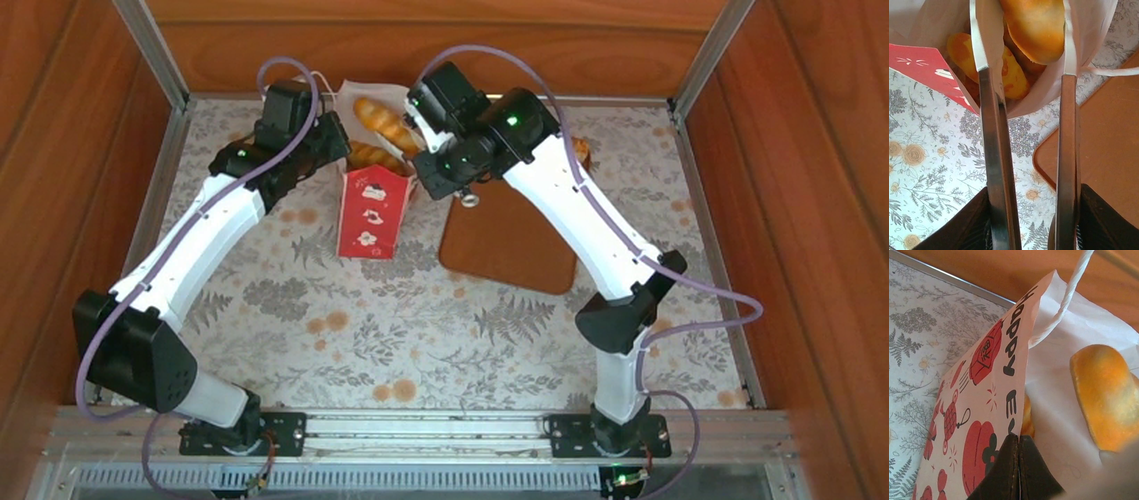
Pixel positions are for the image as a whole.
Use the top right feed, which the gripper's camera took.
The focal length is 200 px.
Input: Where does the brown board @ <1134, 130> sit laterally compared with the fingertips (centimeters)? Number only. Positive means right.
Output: +19.4
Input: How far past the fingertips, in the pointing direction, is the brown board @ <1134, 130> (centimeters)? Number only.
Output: 26.9
